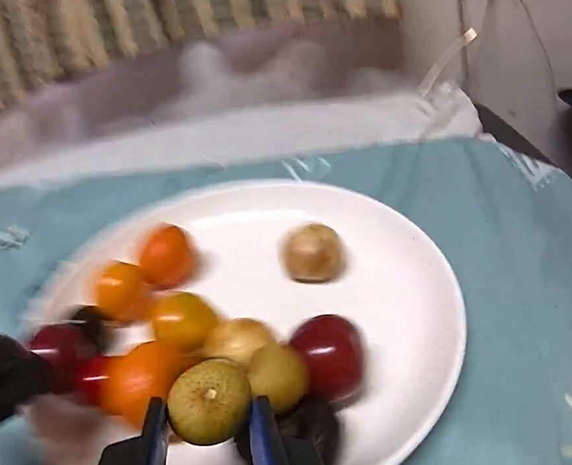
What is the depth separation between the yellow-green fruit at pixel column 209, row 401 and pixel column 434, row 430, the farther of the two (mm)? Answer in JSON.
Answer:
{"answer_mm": 59}
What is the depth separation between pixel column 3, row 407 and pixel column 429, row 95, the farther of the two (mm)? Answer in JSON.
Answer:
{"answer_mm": 417}
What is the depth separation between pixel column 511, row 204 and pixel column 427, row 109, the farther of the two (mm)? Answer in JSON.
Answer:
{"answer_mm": 197}
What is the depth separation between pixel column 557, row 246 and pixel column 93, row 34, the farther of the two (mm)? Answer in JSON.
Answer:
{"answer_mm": 484}
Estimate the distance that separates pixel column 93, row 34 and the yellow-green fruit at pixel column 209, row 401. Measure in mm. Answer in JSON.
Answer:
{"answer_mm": 875}
